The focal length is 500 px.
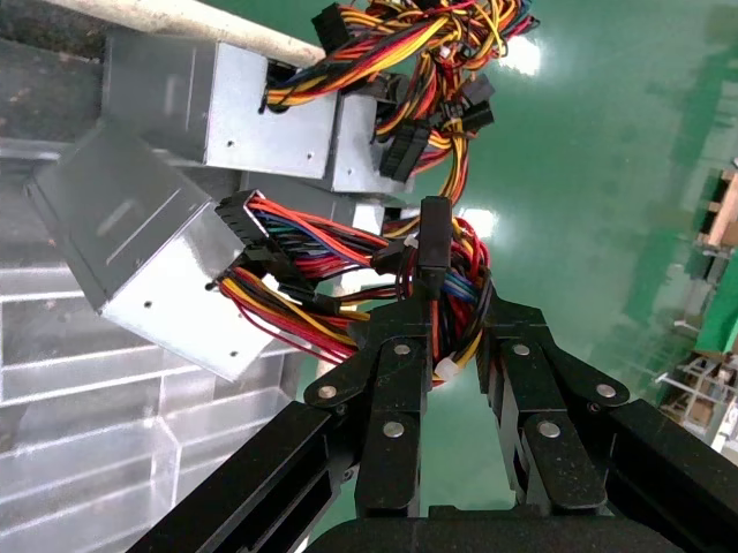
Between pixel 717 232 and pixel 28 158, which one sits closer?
pixel 28 158

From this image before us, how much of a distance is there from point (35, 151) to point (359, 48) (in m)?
0.23

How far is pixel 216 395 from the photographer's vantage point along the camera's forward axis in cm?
48.4

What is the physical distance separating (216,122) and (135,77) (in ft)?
0.29

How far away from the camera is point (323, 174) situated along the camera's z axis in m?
0.33

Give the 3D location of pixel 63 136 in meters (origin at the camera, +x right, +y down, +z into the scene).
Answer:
(-0.201, -0.093, 0.354)

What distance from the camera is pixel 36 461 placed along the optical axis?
404 mm

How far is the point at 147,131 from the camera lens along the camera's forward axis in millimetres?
309

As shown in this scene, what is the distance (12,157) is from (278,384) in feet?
0.99

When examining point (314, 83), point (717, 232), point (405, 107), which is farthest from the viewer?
point (717, 232)

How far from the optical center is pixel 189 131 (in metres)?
0.28

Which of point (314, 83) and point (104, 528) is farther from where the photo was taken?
point (104, 528)

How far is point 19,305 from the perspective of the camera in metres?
0.37

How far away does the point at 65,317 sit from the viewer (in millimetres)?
386

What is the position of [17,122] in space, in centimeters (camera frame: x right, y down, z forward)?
(-21.9, -9.6, 33.7)

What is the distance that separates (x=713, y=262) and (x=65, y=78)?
4.47 m

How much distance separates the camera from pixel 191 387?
464 millimetres

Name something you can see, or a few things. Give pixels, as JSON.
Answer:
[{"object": "silver power supply", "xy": [147, 248]}]
